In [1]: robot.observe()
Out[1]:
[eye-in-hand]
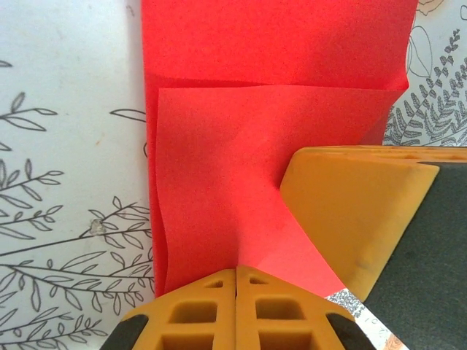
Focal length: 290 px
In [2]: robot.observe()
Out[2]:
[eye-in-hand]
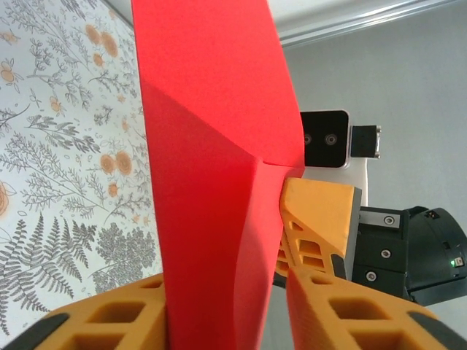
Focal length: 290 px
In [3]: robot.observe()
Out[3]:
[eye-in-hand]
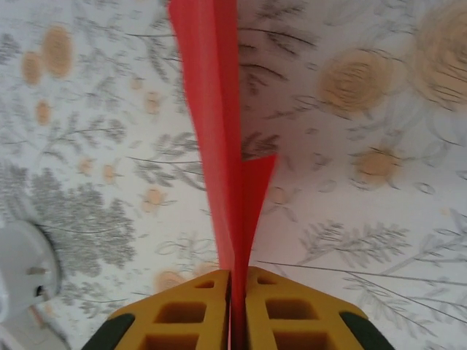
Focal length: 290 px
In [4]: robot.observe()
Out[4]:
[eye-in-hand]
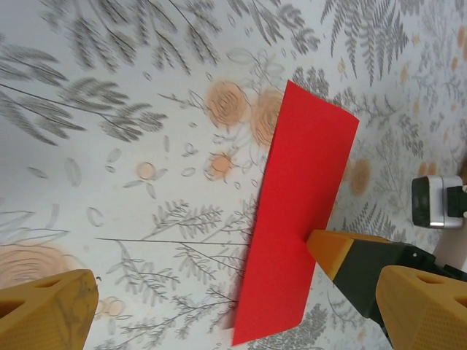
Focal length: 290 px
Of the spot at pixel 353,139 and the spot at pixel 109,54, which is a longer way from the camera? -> the spot at pixel 353,139
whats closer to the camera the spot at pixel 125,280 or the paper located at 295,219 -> the spot at pixel 125,280
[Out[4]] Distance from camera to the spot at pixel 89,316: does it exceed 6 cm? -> yes
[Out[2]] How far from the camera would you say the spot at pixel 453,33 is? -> around 64.3 cm
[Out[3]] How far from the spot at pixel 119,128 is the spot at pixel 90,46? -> around 6.4 cm
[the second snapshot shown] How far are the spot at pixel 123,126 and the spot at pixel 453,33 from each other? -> around 74.1 cm
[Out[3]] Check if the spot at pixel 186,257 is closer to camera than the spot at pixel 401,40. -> no
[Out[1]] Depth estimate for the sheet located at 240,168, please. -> around 8.4 cm
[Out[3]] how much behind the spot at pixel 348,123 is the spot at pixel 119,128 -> around 7.4 cm
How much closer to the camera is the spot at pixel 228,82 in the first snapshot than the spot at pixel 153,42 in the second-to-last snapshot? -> 10.3 cm
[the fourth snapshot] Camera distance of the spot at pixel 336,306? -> around 31.8 cm
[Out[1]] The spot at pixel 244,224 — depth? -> around 9.2 cm
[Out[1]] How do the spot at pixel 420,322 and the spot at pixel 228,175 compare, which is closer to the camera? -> the spot at pixel 420,322
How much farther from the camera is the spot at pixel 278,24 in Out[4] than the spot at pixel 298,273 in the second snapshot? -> 10.9 cm
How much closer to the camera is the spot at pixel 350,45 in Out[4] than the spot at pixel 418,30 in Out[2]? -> 41.2 cm
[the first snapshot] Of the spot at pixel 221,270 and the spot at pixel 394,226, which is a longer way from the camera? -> the spot at pixel 221,270
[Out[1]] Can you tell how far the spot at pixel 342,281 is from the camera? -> around 7.0 cm
